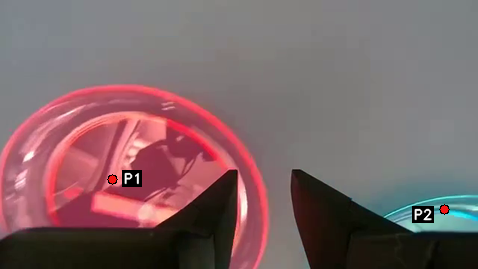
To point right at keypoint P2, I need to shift 12.1 cm to the right and 4.1 cm down.
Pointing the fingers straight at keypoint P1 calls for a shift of 8.4 cm to the left and 1.4 cm down.
